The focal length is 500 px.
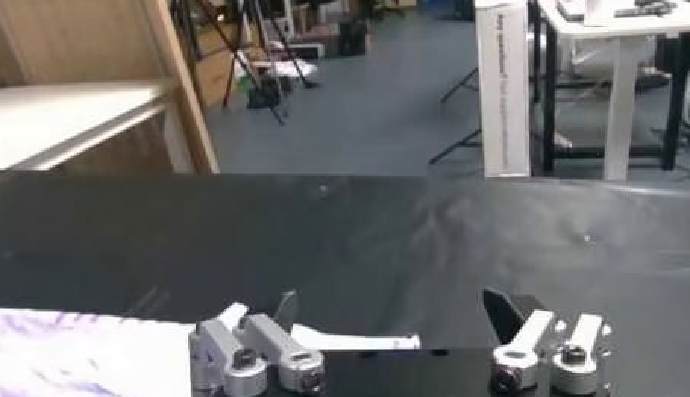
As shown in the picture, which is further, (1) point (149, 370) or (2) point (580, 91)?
(2) point (580, 91)

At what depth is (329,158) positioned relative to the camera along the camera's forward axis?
279.5 cm

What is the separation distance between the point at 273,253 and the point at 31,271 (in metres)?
0.255

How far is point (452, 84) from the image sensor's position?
12.160ft

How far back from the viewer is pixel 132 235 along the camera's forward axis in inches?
21.94

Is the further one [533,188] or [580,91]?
[580,91]

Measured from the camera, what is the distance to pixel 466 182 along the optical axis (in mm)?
551

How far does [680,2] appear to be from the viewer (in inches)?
48.18

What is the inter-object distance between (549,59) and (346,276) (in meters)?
1.963

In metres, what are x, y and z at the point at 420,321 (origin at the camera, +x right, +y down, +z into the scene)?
(0.057, 0.092, 0.371)

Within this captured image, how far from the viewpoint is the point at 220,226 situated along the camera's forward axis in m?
0.548

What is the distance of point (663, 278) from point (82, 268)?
1.723 ft

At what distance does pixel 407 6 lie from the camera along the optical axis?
6.204m

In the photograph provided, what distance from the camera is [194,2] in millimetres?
3550

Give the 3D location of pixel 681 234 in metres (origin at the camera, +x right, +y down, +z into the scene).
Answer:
(0.287, 0.030, 0.411)

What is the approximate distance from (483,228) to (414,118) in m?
2.763

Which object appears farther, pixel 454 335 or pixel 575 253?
pixel 575 253
